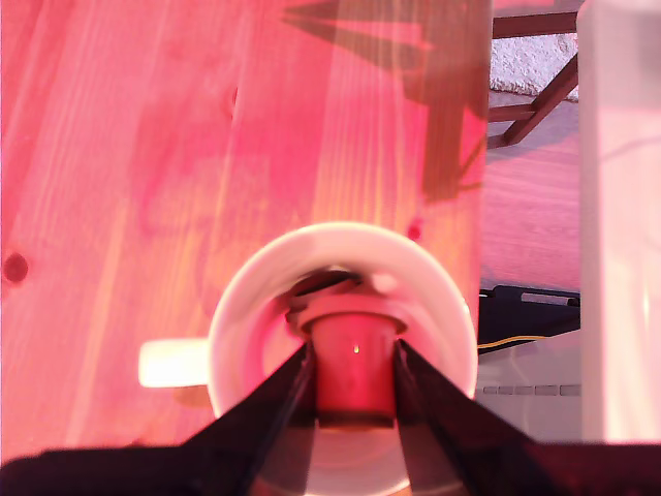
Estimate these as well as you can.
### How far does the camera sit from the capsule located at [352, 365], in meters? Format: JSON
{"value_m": 0.106}

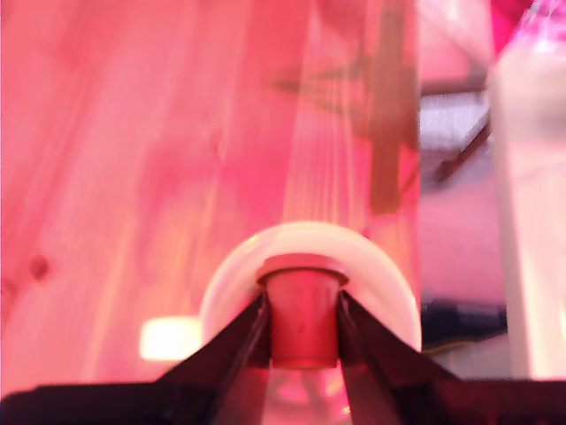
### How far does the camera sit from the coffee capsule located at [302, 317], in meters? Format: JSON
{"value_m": 0.109}

